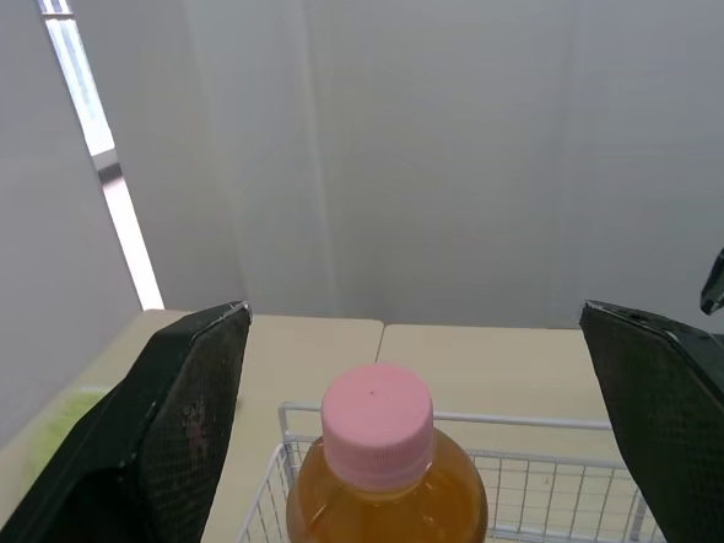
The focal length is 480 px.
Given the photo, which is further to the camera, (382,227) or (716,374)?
(382,227)

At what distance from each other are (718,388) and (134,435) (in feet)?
0.244

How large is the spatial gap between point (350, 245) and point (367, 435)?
2.639 ft

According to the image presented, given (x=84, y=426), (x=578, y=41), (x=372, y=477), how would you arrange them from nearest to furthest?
1. (x=84, y=426)
2. (x=372, y=477)
3. (x=578, y=41)

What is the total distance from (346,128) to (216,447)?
0.789 meters

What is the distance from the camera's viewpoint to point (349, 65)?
78.2 centimetres

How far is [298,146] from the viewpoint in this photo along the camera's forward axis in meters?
0.785

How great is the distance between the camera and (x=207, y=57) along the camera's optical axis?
714 millimetres

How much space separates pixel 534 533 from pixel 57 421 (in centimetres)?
43.7

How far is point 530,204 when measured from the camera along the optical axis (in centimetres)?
81.8

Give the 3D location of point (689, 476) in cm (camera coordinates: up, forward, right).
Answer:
(-2.9, 6.6, 4.6)

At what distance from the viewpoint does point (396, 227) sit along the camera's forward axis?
87.7 cm

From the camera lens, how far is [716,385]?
0.062m

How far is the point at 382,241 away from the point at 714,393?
83.4 cm

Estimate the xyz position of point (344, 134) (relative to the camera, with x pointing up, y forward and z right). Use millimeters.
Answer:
(233, 825, -30)

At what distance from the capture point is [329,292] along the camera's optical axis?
0.956 meters

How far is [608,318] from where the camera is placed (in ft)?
0.294

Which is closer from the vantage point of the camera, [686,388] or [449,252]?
[686,388]

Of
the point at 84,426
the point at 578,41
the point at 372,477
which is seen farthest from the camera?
the point at 578,41

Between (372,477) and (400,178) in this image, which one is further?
(400,178)

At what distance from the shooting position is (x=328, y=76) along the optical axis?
792 mm

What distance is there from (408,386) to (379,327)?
53.6cm

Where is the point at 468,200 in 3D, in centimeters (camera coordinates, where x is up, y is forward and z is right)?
(12.2, 83.4, 18.5)
